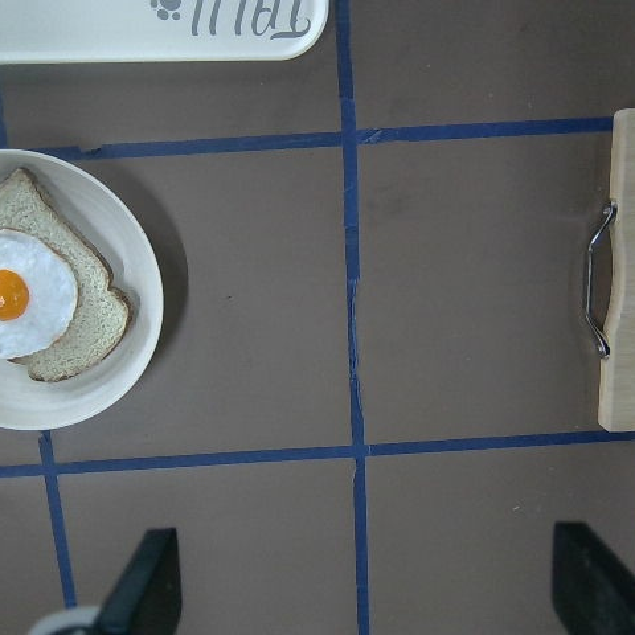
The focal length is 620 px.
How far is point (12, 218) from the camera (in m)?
0.424
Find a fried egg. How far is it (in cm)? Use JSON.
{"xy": [9, 290], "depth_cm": 42.1}
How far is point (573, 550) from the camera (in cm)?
13.3
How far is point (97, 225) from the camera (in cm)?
44.0
